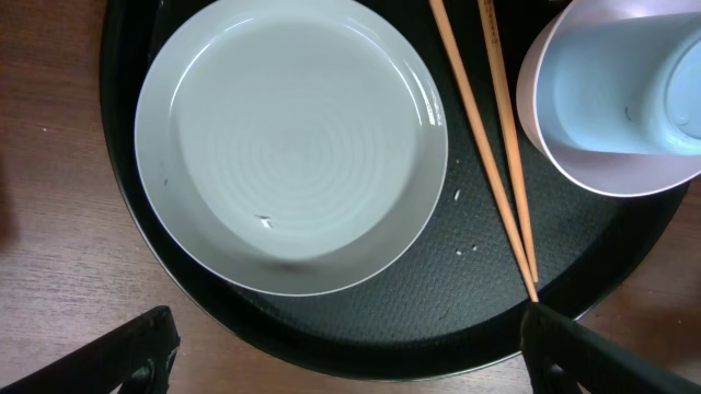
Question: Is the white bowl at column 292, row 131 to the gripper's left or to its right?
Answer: left

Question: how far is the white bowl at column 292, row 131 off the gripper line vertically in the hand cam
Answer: up 0.4 inches

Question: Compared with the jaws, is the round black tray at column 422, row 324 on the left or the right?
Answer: right

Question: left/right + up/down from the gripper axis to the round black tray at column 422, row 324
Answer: right 2.1 inches; down 5.3 inches

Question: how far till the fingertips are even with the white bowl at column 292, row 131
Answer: 6.0 inches

